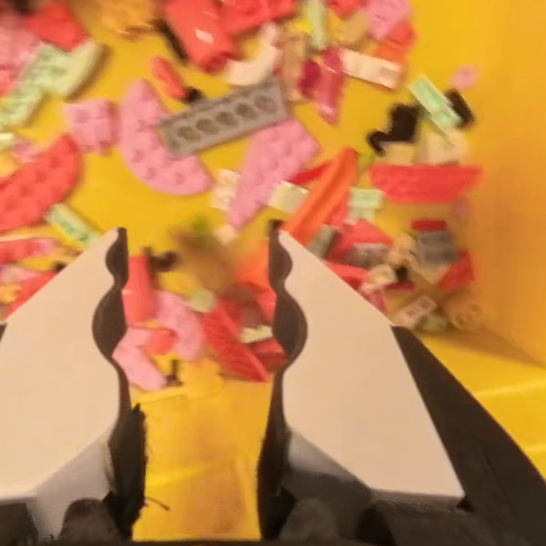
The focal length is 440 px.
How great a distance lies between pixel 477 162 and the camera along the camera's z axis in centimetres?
20.7

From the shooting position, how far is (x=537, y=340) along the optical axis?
8.13 inches

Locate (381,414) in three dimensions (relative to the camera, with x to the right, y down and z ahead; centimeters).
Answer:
(1.7, 2.4, 7.8)

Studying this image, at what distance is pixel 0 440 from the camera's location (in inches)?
2.45

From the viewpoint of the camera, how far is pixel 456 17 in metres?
0.185

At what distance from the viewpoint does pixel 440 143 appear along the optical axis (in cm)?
19.5

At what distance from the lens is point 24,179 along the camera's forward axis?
0.156 metres

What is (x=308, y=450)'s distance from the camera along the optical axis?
70 mm

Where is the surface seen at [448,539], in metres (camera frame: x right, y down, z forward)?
(0.022, 0.036, 0.061)

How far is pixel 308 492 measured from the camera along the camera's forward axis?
0.073 meters

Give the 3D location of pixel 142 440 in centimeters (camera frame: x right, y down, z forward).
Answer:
(-5.9, 7.4, 18.3)

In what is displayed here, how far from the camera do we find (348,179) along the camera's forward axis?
0.618 feet
